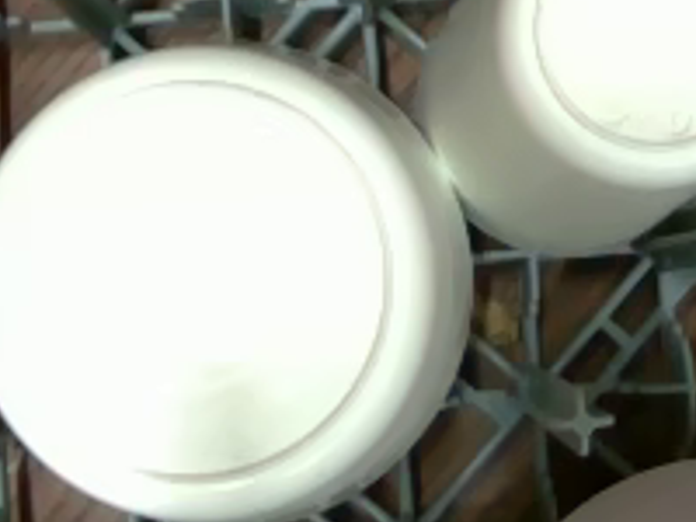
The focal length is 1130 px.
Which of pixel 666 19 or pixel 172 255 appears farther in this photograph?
pixel 172 255

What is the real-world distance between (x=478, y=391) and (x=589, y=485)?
0.040 metres

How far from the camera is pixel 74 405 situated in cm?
23.3

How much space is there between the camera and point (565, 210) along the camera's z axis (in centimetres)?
24.3

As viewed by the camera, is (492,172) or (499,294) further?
(499,294)

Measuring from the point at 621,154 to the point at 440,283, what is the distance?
52mm

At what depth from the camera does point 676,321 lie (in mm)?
314

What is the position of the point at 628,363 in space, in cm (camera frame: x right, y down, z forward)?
(7.7, 2.8, 30.9)

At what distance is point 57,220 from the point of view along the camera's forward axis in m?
0.233

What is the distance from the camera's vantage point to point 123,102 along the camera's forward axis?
23.3cm

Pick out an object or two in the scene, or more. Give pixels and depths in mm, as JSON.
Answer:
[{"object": "cup", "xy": [621, 71], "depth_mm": 211}]

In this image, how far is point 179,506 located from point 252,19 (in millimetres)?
146

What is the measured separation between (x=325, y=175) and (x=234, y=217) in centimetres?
2.0

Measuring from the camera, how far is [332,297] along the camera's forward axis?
9.16 inches

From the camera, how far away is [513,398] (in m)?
0.307

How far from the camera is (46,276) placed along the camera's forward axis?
0.762ft

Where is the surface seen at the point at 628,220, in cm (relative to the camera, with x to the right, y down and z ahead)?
(6.1, -0.9, 24.6)

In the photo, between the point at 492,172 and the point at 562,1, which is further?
the point at 492,172
